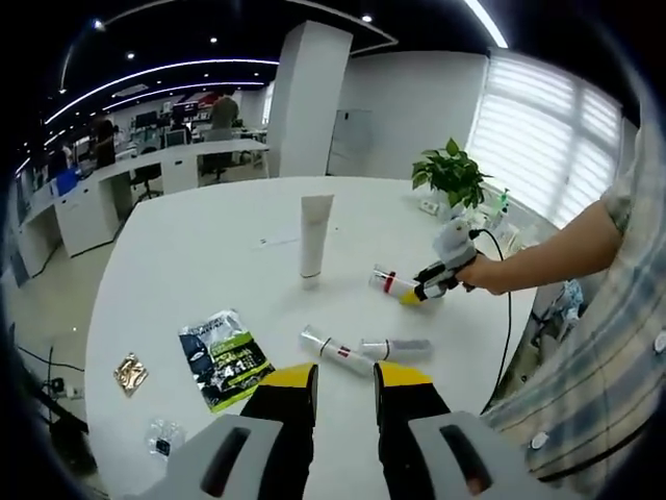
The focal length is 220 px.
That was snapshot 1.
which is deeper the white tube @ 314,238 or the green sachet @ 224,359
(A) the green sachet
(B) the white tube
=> (B) the white tube
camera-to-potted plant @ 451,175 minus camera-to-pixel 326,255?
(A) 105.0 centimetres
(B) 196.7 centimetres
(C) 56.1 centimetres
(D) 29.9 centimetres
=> (D) 29.9 centimetres
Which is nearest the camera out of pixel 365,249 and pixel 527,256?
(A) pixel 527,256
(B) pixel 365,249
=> (A) pixel 527,256
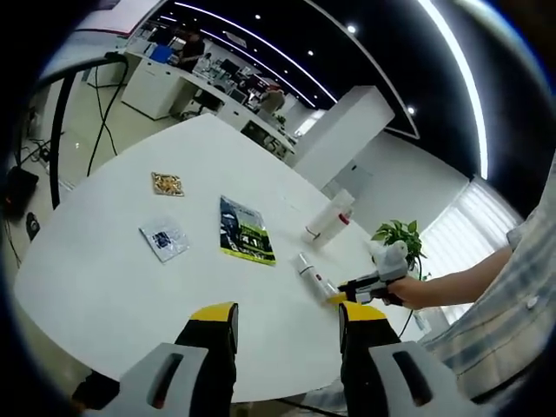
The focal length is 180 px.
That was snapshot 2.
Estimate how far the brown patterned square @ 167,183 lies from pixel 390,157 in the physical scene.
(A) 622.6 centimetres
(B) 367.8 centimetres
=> (B) 367.8 centimetres
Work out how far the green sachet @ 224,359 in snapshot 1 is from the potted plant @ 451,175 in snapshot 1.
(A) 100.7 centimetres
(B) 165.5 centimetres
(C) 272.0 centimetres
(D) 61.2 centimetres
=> (A) 100.7 centimetres
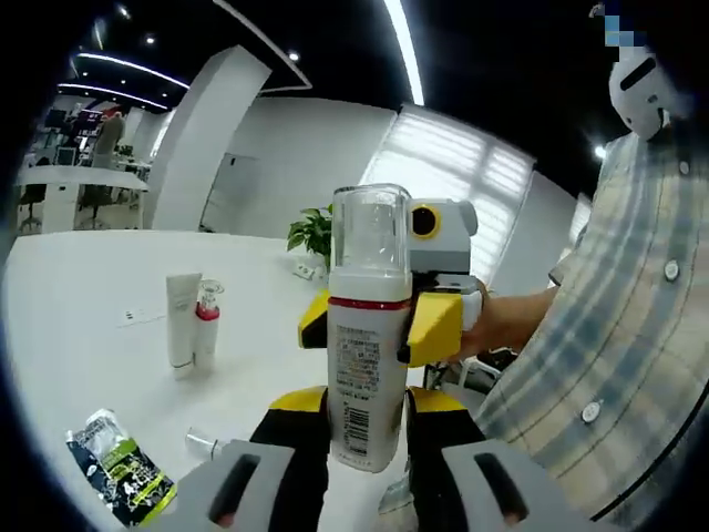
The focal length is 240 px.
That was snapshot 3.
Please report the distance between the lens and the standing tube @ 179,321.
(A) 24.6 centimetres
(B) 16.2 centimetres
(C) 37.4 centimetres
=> (A) 24.6 centimetres
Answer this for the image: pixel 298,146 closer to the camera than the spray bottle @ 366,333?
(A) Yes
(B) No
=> (B) No
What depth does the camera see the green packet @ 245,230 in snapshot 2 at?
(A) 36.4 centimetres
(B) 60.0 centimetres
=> (A) 36.4 centimetres
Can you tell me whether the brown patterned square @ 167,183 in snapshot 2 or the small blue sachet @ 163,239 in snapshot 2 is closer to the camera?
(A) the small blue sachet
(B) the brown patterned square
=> (A) the small blue sachet
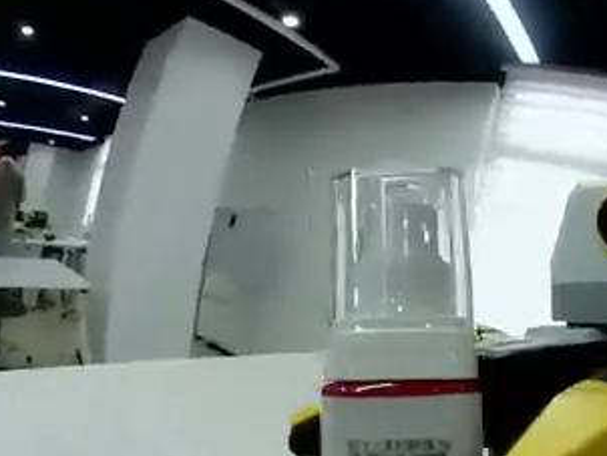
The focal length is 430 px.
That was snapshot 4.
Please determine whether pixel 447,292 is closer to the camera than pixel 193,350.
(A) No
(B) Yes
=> (B) Yes
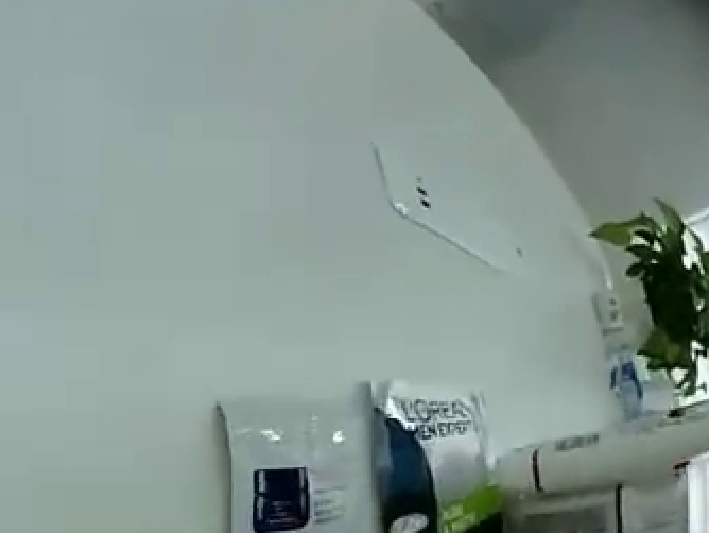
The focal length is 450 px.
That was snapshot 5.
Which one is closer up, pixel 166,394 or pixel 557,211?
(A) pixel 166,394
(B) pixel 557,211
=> (A) pixel 166,394
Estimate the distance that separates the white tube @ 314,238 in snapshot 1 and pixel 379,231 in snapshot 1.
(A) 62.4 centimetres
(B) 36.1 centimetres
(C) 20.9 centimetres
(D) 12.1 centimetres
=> (B) 36.1 centimetres
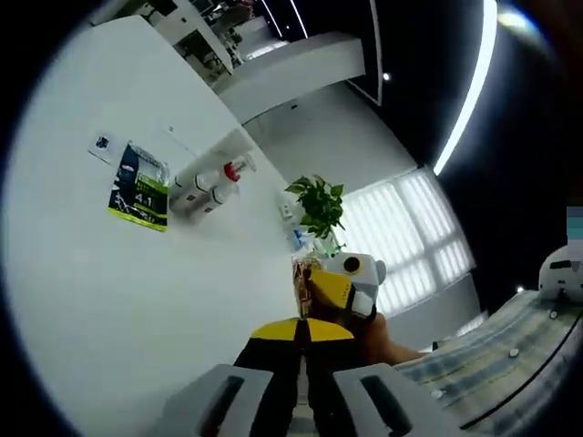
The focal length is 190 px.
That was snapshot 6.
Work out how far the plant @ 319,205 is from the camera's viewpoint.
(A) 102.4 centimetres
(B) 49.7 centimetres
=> (A) 102.4 centimetres
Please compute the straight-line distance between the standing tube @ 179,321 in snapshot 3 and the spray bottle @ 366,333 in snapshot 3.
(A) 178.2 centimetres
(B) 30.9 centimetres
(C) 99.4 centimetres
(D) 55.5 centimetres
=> (B) 30.9 centimetres
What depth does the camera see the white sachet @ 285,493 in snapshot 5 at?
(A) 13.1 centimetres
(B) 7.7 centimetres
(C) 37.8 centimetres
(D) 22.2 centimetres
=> (A) 13.1 centimetres
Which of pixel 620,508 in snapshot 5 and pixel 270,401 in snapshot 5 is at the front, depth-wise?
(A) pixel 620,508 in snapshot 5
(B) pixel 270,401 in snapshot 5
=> (B) pixel 270,401 in snapshot 5
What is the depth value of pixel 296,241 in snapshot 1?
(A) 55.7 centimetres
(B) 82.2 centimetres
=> (A) 55.7 centimetres
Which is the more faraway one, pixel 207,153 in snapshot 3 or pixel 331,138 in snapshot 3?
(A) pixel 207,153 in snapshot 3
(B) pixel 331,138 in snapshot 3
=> (B) pixel 331,138 in snapshot 3
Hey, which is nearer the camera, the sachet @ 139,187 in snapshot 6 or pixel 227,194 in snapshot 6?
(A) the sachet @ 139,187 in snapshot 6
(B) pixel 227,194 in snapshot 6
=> (A) the sachet @ 139,187 in snapshot 6
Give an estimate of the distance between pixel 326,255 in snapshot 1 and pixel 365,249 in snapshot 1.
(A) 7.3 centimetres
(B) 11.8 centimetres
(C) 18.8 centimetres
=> (B) 11.8 centimetres
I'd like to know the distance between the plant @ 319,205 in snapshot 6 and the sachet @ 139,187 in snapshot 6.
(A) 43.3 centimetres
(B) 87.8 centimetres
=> (B) 87.8 centimetres
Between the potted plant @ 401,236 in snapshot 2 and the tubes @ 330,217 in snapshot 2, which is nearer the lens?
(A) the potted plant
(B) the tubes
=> (B) the tubes
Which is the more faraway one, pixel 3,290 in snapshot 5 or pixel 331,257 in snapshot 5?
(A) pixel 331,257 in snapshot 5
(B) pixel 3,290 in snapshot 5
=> (A) pixel 331,257 in snapshot 5
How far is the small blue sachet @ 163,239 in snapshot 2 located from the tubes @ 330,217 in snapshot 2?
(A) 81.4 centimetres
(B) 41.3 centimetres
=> (B) 41.3 centimetres
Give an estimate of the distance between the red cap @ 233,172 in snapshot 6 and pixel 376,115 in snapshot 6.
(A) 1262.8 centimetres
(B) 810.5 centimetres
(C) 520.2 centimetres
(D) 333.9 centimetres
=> (D) 333.9 centimetres
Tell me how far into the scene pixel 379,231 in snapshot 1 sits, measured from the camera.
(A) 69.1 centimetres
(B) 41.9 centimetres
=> (A) 69.1 centimetres
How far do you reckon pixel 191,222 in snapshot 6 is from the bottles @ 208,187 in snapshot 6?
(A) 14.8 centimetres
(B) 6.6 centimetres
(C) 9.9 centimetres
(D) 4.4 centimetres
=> (C) 9.9 centimetres
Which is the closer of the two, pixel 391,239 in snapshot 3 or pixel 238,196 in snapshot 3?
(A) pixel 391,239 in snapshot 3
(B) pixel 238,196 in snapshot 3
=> (A) pixel 391,239 in snapshot 3
